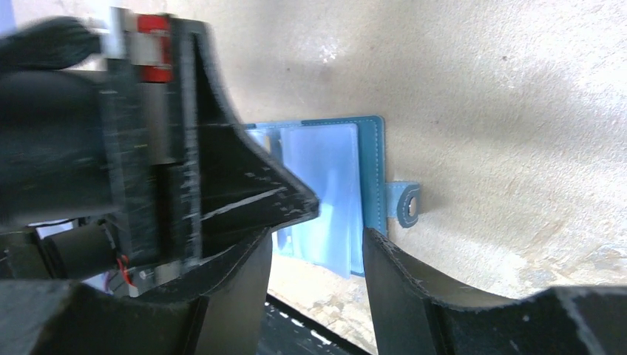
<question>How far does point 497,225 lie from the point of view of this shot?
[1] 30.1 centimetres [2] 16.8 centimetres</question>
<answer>2</answer>
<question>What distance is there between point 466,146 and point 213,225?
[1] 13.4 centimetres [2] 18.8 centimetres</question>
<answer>1</answer>
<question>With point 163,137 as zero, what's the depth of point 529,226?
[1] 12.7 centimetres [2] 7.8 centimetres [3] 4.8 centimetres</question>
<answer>3</answer>
